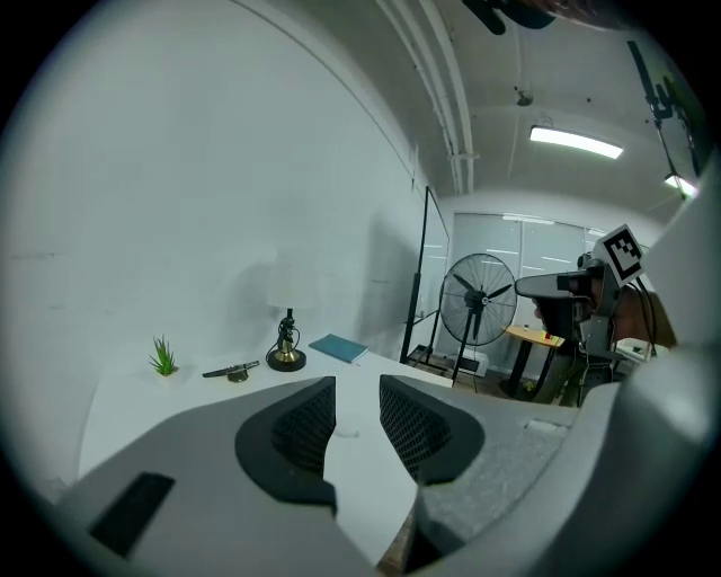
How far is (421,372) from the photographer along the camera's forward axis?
23.83 inches

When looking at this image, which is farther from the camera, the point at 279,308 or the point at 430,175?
the point at 430,175

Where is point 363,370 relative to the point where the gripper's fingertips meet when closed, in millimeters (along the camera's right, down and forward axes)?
(1, 237, 469)

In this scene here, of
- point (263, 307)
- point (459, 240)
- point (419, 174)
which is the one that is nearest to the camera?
point (263, 307)

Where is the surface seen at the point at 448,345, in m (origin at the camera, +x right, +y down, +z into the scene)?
(1.405, 0.889, 2.466)

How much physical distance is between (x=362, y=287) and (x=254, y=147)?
2.839 feet

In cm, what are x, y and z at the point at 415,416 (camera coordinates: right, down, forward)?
(2.8, 6.5, 7.3)

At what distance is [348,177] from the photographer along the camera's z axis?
2.641 ft

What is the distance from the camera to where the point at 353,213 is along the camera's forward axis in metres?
0.879

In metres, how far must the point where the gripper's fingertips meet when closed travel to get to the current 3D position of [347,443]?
0.312

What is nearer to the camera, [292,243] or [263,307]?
[263,307]

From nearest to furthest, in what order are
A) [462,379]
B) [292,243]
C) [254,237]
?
1. [254,237]
2. [292,243]
3. [462,379]

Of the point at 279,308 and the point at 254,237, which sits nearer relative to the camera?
the point at 254,237

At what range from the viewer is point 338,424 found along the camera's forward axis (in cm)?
32.6

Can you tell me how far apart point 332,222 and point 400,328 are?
1294mm

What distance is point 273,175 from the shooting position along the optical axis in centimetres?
49.6

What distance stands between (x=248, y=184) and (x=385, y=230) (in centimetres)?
93.0

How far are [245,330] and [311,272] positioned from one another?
0.999 feet

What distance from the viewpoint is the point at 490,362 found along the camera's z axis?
206.6 centimetres

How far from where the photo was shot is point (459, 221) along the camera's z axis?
2308 mm

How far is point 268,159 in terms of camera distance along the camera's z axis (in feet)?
1.528

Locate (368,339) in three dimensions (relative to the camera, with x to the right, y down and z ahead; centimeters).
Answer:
(5.9, 36.1, 119.4)

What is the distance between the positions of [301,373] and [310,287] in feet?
0.903

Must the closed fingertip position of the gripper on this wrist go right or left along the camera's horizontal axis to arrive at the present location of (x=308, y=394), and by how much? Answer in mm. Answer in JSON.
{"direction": "left", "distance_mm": 36}

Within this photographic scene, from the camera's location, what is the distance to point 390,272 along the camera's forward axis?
4.373 feet

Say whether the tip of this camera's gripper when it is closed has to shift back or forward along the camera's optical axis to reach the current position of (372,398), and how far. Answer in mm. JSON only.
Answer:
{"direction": "forward", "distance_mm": 325}

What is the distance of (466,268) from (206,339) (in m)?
1.626
